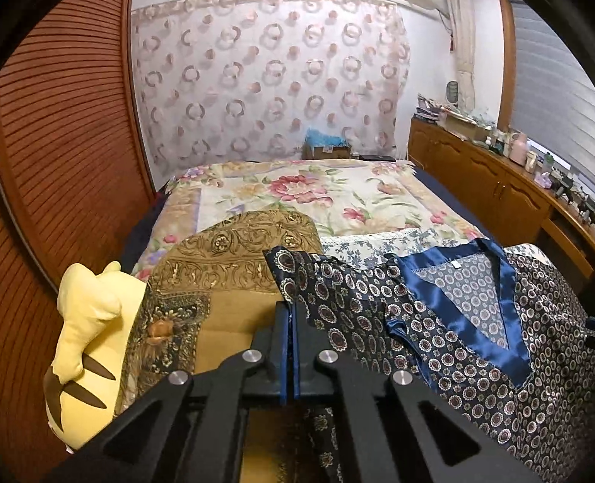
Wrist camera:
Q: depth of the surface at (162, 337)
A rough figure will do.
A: 0.15 metres.
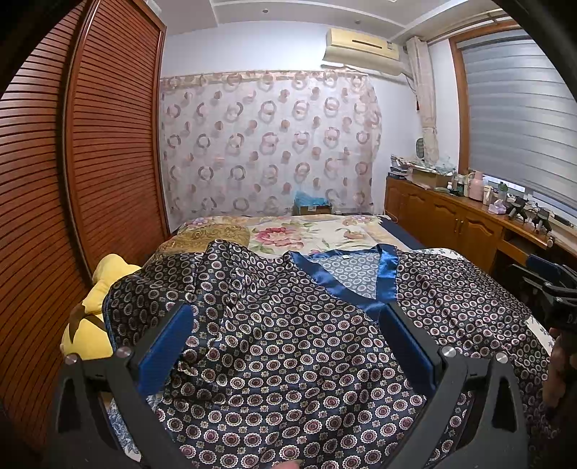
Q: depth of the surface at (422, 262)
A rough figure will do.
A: 0.41 metres.
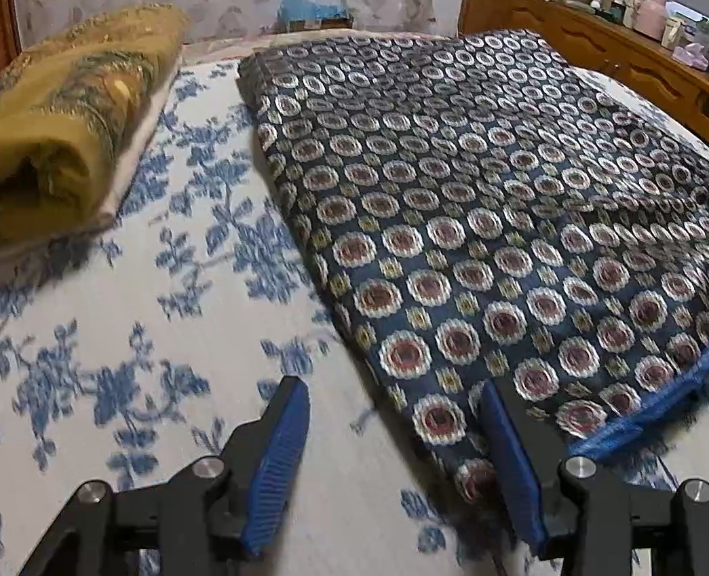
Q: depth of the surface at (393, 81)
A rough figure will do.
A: 0.28 metres.
